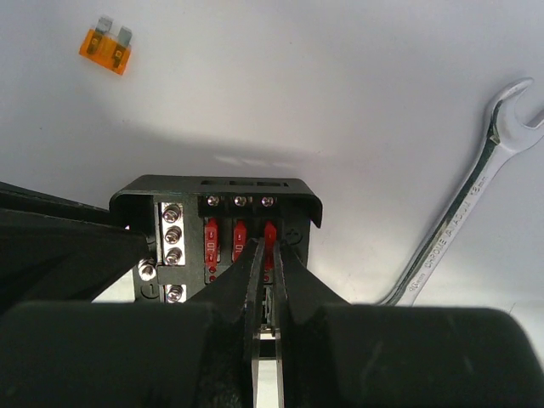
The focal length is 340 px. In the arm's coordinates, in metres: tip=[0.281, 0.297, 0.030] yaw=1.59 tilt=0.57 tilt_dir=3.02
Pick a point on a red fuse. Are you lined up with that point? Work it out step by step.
Red fuse: at (210, 229)
Where the gripper would land: (259, 223)
Error right in the image ≈ -0.022 m
Error up in the image ≈ 0.009 m
Image right, in the arm's axes = (cos(yaw), sin(yaw)) = (cos(1.59), sin(1.59)) = (-0.019, 1.000)
Image up, in the arm's axes = (-sin(yaw), cos(yaw)) = (-1.000, -0.019)
Move = error right · image right + error up · image up = -0.022 · (-0.019, 1.000) + 0.009 · (-1.000, -0.019) = (-0.009, -0.022) m
Goal = tip + move = (0.281, 0.297) + (-0.009, -0.022) = (0.272, 0.275) m
Length of the move = √((-0.009)² + (-0.022)²) = 0.024 m
Lined up (within 0.02 m)? 0.024 ≥ 0.02, so no
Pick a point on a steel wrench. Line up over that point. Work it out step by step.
Steel wrench: at (508, 136)
Where the gripper would land: (259, 223)
Error right in the image ≈ 0.129 m
Error up in the image ≈ 0.045 m
Image right, in the arm's axes = (cos(yaw), sin(yaw)) = (cos(1.59), sin(1.59)) = (-0.019, 1.000)
Image up, in the arm's axes = (-sin(yaw), cos(yaw)) = (-1.000, -0.019)
Move = error right · image right + error up · image up = 0.129 · (-0.019, 1.000) + 0.045 · (-1.000, -0.019) = (-0.047, 0.128) m
Goal = tip + move = (0.281, 0.297) + (-0.047, 0.128) = (0.234, 0.425) m
Length of the move = √((-0.047)² + 0.128²) = 0.136 m
Lined up before moving (within 0.02 m)? 0.136 ≥ 0.02, so no
